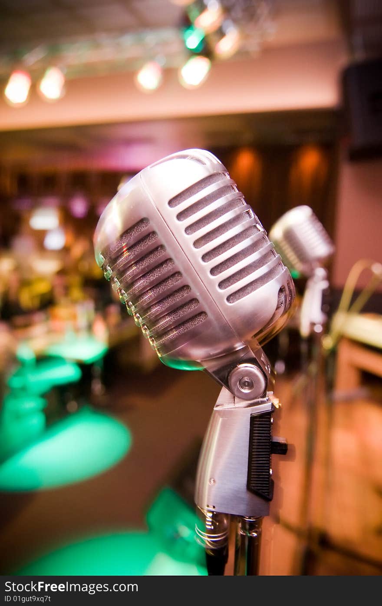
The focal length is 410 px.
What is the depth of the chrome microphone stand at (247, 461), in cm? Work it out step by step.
Edges: (258, 349), (234, 575)
Physical size ≈ 29.7 cm
Apparent size = √((258 - 234)² + (575 - 349)²) = 227 px
Distance from the camera = focal length · physical size / apparent size = 410 · 29.7 / 227 = 53.6 cm
